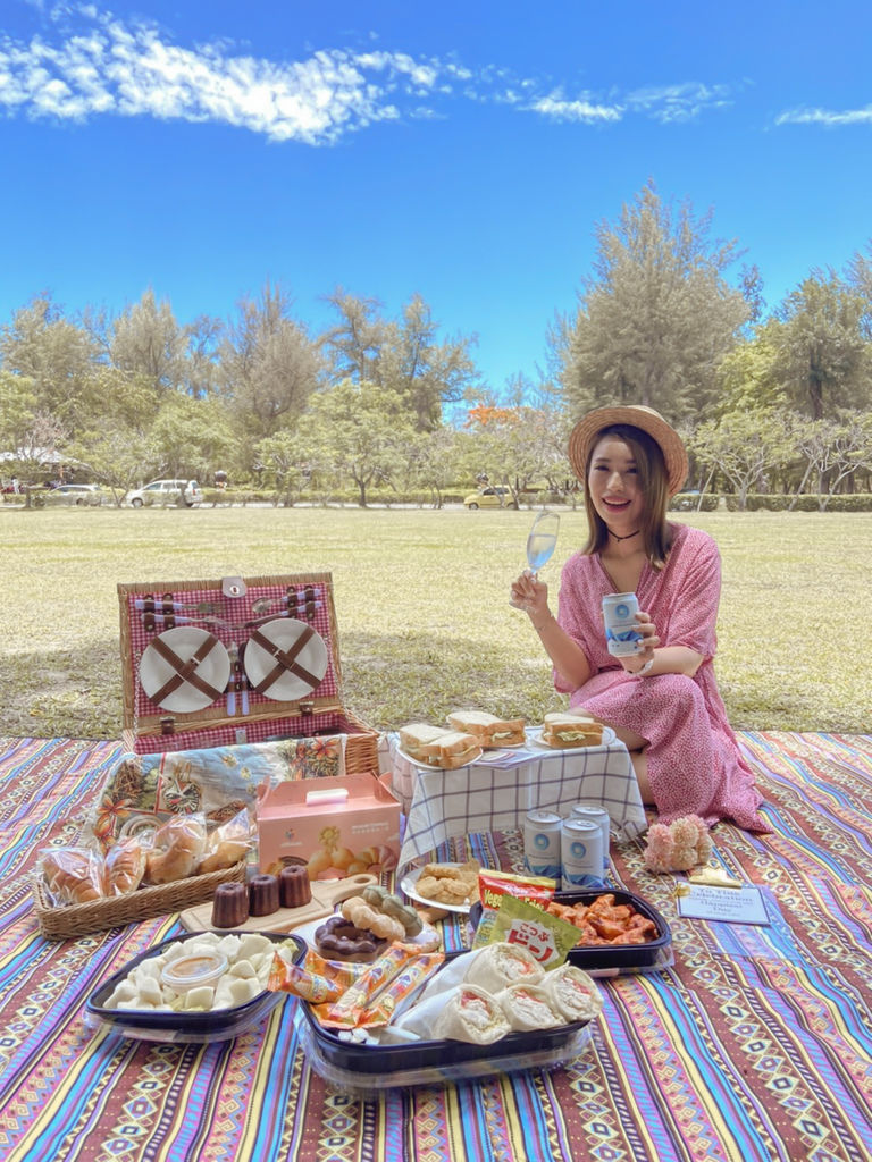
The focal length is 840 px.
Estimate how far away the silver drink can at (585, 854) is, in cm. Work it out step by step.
Endpoints: (580, 819), (583, 887)
Physical span ≈ 17.9 cm
Span in pixels = √((583 - 580)² + (887 - 819)²) = 68 px
Distance = focal length · physical span / span in pixels = 840 · 17.9 / 68 = 221.1 cm
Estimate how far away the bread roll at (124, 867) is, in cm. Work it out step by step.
Endpoints: (125, 840), (125, 894)
Physical span ≈ 14.4 cm
Span in pixels = 894 - 840 = 54 px
Distance = focal length · physical span / span in pixels = 840 · 14.4 / 54 = 224.0 cm
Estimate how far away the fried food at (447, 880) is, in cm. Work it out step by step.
Endpoints: (415, 883), (478, 883)
Physical span ≈ 16.7 cm
Span in pixels = 478 - 415 = 63 px
Distance = focal length · physical span / span in pixels = 840 · 16.7 / 63 = 222.7 cm
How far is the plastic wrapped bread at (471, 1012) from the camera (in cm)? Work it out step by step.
Endpoints: (432, 1027), (510, 1027)
Physical span ≈ 13.8 cm
Span in pixels = 510 - 432 = 78 px
Distance = focal length · physical span / span in pixels = 840 · 13.8 / 78 = 148.6 cm
